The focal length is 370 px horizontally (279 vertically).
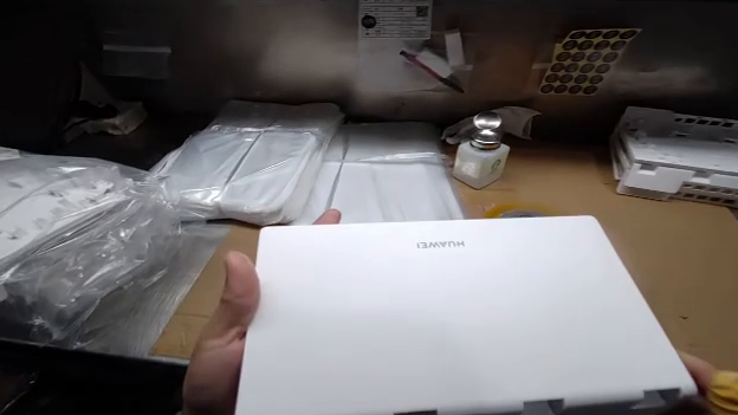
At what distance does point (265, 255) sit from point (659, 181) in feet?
1.704

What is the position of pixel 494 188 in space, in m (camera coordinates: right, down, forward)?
(0.183, -0.037, 0.527)

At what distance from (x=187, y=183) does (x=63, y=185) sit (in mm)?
129

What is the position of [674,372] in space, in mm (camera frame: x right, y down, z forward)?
(160, 113, 196)

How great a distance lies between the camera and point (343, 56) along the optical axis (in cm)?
61.8

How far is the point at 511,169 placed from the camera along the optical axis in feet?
1.825

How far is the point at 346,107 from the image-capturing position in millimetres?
651

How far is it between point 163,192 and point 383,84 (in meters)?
0.417

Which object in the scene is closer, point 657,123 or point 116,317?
point 116,317

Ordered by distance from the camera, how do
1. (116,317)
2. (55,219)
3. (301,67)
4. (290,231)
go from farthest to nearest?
(301,67)
(116,317)
(55,219)
(290,231)

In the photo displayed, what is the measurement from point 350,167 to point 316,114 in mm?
169

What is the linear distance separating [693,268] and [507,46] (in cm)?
52.4

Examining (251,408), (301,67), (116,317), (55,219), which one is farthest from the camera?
(301,67)

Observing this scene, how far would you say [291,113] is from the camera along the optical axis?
2.087ft

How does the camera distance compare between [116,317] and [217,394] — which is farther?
[116,317]

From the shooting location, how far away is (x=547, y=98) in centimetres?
56.0

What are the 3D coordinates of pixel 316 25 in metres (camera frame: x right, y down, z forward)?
(-0.088, -0.411, 0.605)

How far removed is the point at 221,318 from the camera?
0.655 feet

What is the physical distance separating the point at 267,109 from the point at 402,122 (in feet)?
0.801

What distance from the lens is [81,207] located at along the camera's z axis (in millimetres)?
366

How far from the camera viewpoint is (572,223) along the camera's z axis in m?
0.250

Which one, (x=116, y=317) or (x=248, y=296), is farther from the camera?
(x=116, y=317)

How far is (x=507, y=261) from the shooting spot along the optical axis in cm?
23.2
